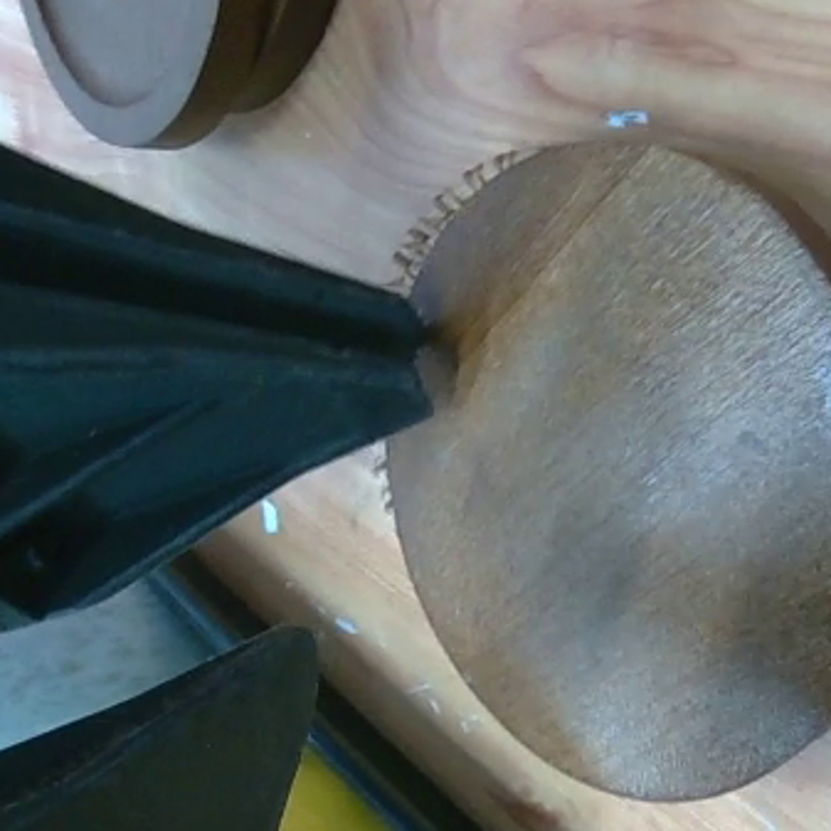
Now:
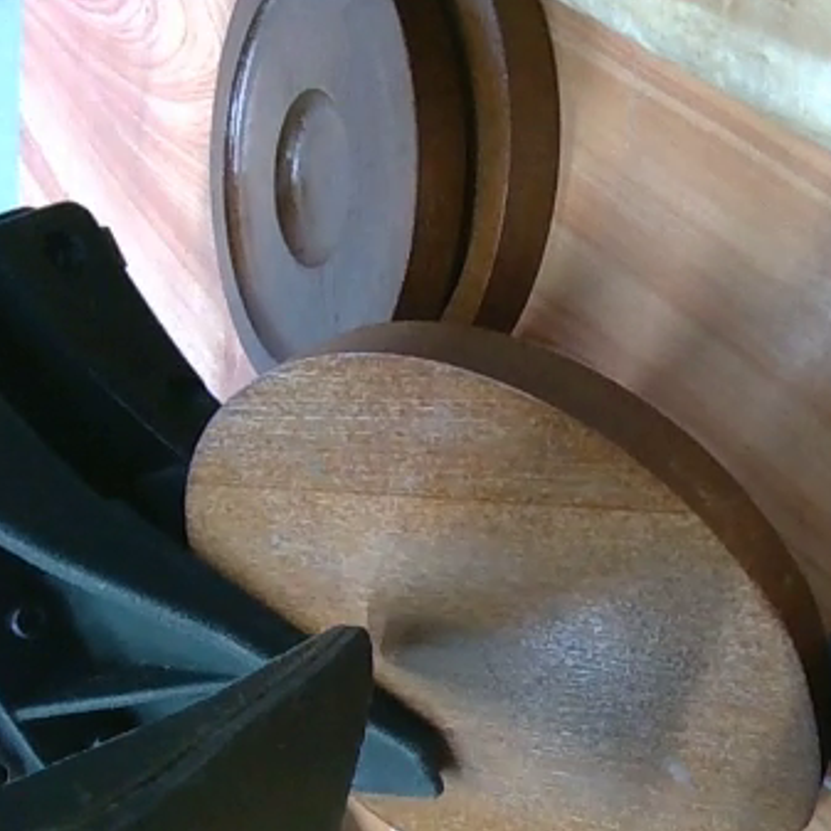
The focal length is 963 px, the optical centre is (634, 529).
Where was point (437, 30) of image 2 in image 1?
out of view
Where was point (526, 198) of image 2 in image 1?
out of view
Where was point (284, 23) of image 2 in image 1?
out of view
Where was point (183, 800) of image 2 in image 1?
on the gripper
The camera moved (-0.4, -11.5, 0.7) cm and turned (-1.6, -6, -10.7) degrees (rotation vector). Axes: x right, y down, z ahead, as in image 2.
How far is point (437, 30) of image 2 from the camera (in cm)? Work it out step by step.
In image 1: out of view, so can't triangulate
Estimated depth: about 18.7 cm
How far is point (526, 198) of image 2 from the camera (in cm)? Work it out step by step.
In image 1: out of view, so can't triangulate
Estimated depth: about 18.7 cm
